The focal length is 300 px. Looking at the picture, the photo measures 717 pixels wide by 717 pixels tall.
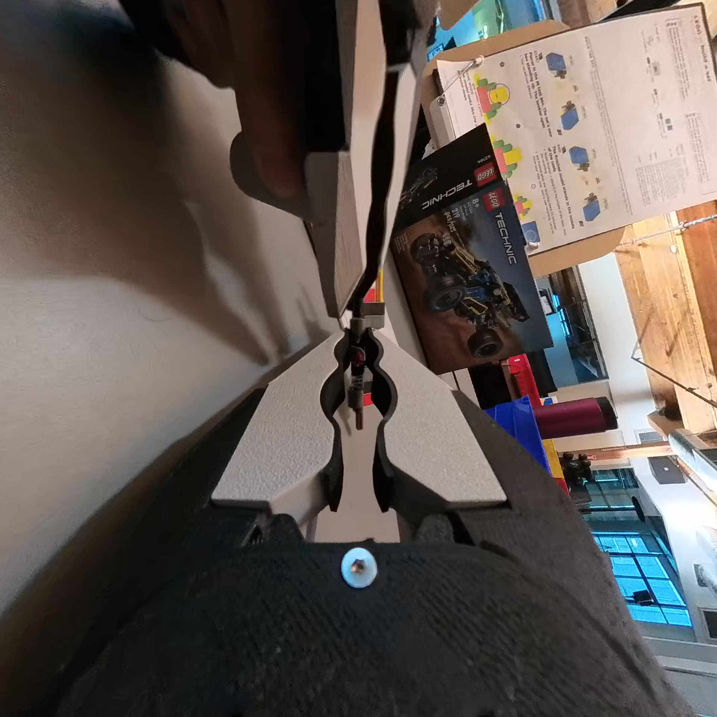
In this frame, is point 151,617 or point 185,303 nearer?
point 151,617

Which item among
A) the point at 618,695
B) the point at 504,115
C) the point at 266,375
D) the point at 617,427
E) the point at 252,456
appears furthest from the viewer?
the point at 617,427

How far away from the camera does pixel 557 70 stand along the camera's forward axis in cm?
42.7

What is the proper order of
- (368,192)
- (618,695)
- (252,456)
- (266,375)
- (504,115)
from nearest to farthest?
(618,695)
(252,456)
(368,192)
(266,375)
(504,115)

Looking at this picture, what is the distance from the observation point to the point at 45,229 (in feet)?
0.281

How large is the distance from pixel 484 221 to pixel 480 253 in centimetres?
3.5

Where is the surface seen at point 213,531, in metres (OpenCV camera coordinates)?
(-0.028, 0.033, 0.058)

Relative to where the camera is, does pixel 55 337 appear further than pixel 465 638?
Yes

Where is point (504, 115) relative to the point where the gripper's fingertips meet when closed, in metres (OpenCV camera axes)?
(0.208, -0.332, 0.276)

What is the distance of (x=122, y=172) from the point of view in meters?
0.109

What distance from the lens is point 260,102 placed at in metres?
0.095

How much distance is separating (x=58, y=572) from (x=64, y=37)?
16.8cm

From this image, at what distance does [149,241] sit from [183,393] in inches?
2.29

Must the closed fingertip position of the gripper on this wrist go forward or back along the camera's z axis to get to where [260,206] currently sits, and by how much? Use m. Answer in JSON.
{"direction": "forward", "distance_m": 0.023}

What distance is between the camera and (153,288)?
0.108 metres

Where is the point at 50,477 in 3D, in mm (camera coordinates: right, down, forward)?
(-75, 29, 74)

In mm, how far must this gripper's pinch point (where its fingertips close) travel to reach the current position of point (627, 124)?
585

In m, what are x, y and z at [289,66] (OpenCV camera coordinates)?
(-0.020, -0.087, 0.090)

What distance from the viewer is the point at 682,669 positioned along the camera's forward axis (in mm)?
4995

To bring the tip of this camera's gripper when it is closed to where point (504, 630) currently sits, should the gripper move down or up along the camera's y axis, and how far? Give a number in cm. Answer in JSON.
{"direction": "down", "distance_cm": 5.3}

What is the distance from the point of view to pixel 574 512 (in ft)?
0.202

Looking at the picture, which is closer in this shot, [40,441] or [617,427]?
[40,441]

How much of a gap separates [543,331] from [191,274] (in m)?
0.349

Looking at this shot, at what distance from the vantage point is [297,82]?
0.298ft

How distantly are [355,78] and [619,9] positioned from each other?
989 mm

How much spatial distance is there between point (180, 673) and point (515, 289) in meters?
0.380

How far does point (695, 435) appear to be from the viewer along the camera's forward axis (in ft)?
15.370
